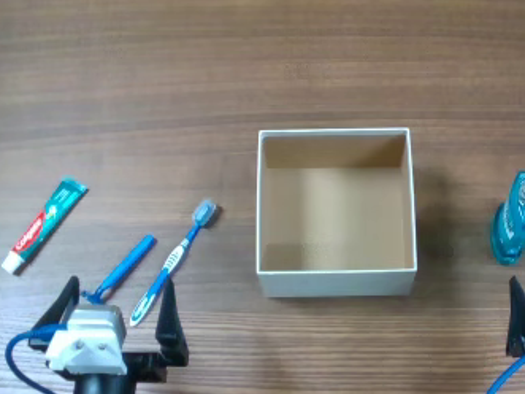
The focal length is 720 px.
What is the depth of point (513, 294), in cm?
73.7
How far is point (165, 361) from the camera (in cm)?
74.0
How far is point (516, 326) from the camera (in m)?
0.736
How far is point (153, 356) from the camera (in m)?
0.688
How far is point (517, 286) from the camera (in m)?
0.723
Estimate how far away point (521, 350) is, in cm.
68.6
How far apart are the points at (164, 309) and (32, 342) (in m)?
0.127
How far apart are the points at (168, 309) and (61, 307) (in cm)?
10.6
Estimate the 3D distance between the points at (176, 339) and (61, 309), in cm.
12.4
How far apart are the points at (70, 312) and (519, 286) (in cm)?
45.8
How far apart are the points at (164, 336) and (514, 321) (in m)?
0.349
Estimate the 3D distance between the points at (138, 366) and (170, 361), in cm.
5.8
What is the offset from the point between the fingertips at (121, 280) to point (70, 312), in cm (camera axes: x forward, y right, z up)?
-0.4, -5.1, -3.3
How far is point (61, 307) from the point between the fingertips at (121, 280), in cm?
6.6
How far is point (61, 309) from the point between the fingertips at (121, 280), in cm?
6.7
